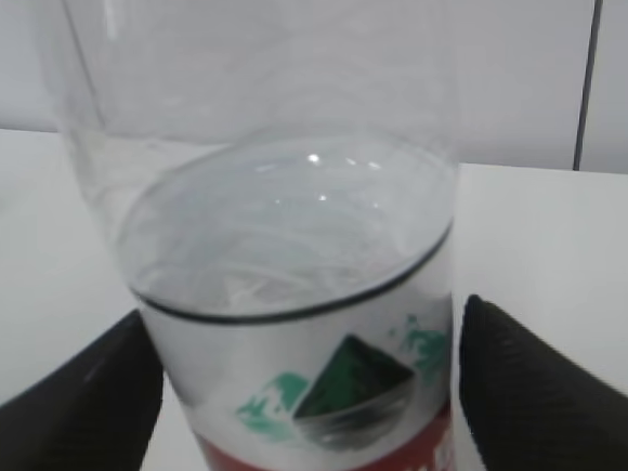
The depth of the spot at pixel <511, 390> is 94 millimetres.
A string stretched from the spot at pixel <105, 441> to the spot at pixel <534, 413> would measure 71 millimetres.
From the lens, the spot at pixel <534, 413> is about 86 millimetres away.
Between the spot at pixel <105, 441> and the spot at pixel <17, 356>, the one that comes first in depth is the spot at pixel <105, 441>.
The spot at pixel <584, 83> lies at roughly 318 millimetres from the camera.
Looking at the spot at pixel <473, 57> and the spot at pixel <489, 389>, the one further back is the spot at pixel <473, 57>.
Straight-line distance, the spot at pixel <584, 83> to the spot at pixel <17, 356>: 346 millimetres.
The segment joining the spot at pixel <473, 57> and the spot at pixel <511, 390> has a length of 285 millimetres.
